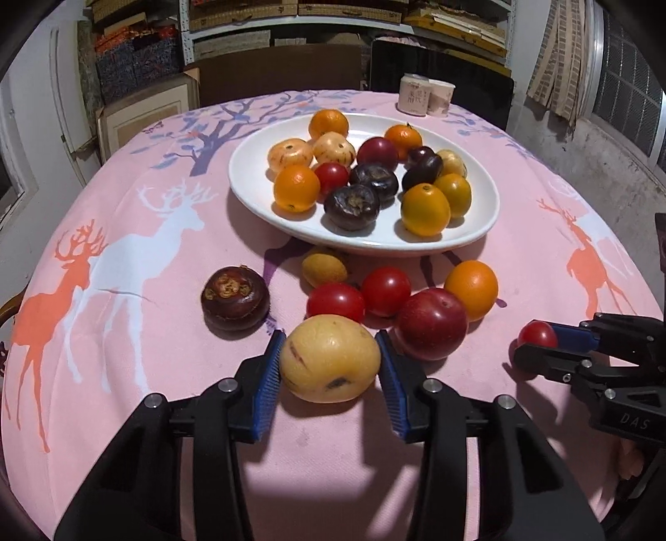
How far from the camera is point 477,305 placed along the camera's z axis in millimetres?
133

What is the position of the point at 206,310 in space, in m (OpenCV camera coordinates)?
(-0.069, 0.020, 0.132)

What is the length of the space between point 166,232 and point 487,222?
26.5 centimetres

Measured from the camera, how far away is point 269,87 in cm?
100.6

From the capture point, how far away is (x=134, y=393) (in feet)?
0.325

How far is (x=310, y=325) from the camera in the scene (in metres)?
0.101

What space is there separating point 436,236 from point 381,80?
129.4 centimetres

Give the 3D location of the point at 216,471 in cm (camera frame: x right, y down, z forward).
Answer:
(-2.6, 4.6, 4.2)

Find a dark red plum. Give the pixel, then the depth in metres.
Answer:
(431, 323), 0.111 metres

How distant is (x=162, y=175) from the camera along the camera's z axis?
26.1cm

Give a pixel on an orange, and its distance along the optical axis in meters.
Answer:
(471, 289), 0.134 meters

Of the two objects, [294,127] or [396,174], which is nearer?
[396,174]

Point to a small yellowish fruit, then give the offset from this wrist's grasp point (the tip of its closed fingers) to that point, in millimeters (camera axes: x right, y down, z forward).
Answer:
[324,269], offset (-3, -38, 17)

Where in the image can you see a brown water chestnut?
[235, 299]

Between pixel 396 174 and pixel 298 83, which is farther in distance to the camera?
pixel 298 83

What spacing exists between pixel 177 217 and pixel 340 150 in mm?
167

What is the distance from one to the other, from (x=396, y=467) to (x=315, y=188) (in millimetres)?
186

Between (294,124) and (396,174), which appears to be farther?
(294,124)

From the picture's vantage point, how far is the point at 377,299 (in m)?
0.138

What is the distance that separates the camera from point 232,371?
4.98 inches

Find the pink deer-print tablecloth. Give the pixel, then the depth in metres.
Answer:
(125,333), 0.121 metres

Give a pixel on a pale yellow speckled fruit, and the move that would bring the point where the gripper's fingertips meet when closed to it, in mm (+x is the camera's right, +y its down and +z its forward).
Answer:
(330, 359), offset (1, -3, -39)

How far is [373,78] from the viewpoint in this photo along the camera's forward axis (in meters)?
1.008
